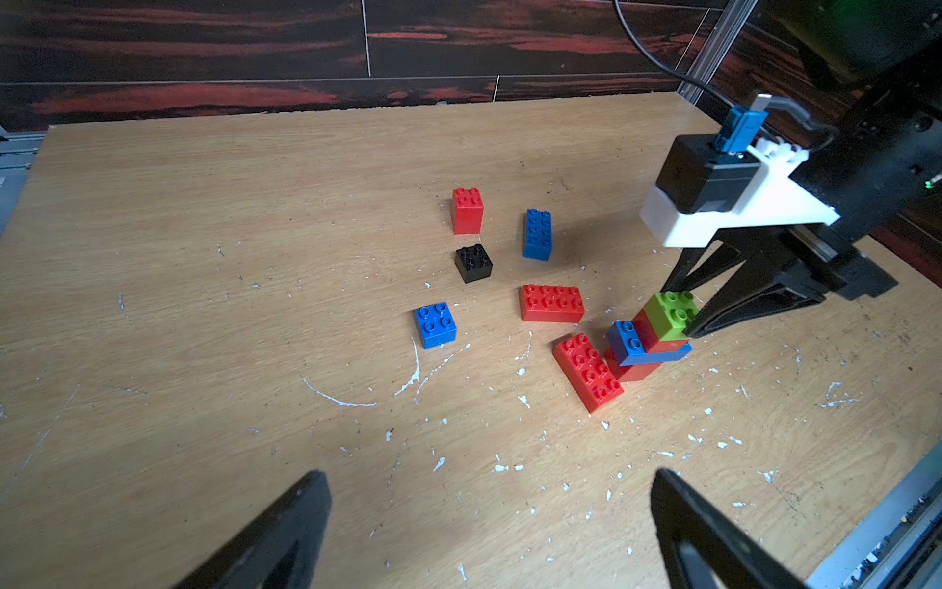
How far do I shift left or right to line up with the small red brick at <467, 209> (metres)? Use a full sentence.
In the left-right direction, the small red brick at <467, 209> is displaced from the claw by 0.015 m to the left.
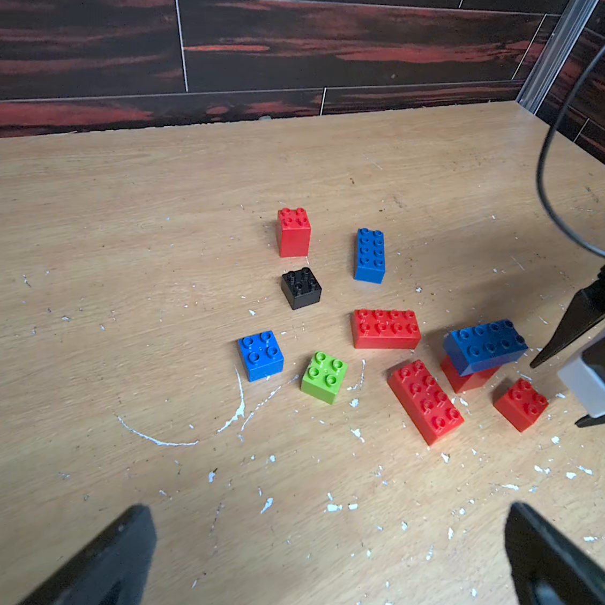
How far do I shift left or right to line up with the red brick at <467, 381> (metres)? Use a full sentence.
In the left-right direction, the red brick at <467, 381> is displaced from the claw by 0.133 m to the right.
